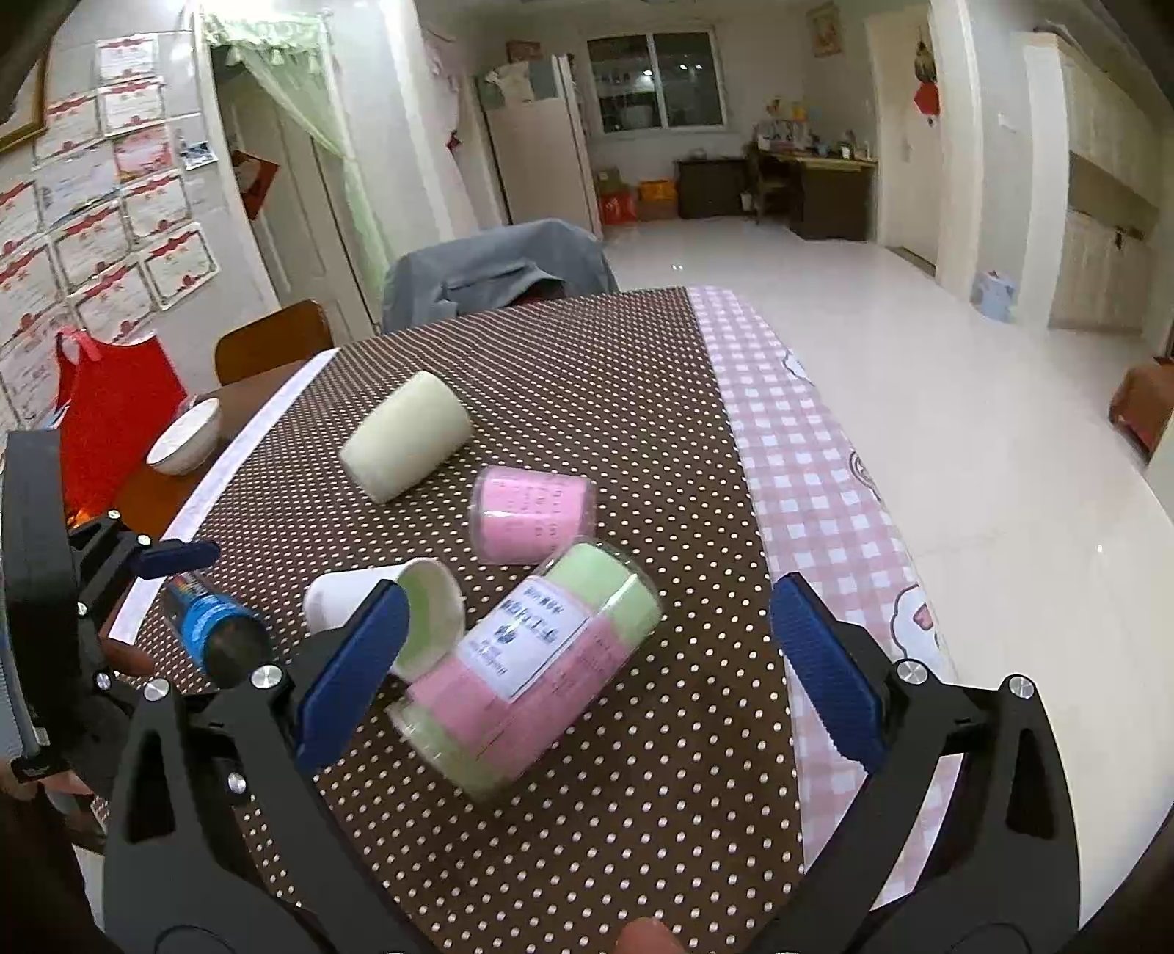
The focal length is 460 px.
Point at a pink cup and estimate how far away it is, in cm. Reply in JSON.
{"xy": [523, 514], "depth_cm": 26.1}
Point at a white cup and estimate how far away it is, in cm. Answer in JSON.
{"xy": [405, 439], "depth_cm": 34.5}
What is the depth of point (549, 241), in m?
0.83
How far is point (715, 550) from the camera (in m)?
0.28
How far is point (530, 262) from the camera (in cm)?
85.0
